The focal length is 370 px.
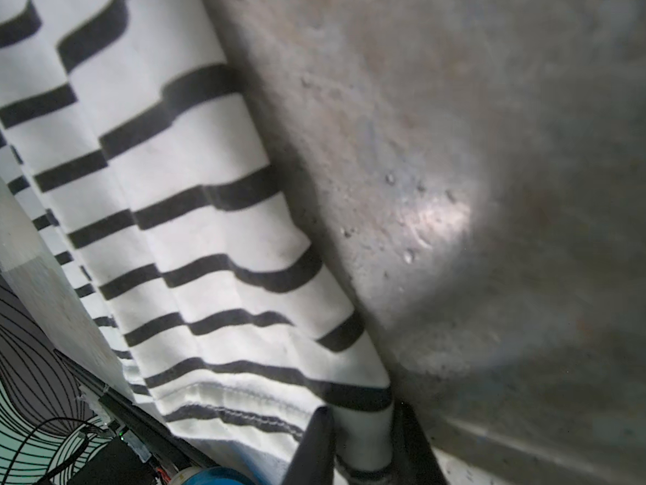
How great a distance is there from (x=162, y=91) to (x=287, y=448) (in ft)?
0.34

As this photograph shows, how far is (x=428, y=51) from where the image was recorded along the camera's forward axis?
0.05 meters

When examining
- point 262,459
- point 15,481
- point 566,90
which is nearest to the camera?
point 566,90

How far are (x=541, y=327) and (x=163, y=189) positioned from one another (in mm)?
78

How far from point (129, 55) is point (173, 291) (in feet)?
0.19

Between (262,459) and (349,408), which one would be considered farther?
(262,459)

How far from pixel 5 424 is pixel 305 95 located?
753mm

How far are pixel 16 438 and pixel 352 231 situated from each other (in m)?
0.75

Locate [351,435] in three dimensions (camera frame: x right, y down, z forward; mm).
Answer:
(7, 42, 90)

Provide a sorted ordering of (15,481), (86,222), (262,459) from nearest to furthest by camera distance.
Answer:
1. (86,222)
2. (262,459)
3. (15,481)

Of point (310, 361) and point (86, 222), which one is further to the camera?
point (86, 222)

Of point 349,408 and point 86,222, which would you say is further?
point 86,222

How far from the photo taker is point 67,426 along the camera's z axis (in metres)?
0.65

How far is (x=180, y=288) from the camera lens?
0.340ft

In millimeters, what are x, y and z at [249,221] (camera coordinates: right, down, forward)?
(-14, -4, 73)

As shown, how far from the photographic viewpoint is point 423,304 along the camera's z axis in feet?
0.23

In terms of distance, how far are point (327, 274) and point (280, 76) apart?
39 mm

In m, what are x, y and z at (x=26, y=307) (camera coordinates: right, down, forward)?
(-0.400, 0.080, 0.558)

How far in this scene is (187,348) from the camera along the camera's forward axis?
0.435 feet

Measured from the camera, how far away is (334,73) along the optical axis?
5.6cm

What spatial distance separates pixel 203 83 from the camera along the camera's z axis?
62 mm

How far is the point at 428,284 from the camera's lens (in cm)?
6.8

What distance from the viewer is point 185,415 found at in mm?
150
